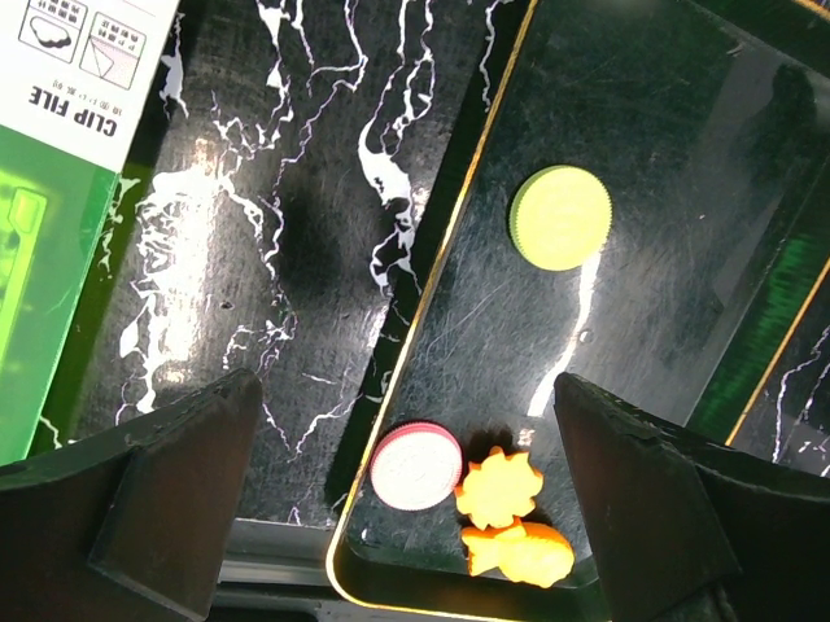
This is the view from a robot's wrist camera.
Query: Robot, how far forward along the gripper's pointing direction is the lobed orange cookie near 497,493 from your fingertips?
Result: Looks like 1.2 centimetres.
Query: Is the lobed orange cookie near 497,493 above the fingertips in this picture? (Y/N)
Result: N.
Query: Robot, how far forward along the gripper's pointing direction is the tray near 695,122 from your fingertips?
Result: Looks like 13.0 centimetres.
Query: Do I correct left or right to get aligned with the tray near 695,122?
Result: Right, I think.
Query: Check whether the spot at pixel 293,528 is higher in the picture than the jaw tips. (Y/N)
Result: N.
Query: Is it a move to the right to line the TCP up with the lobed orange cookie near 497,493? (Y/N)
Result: Y
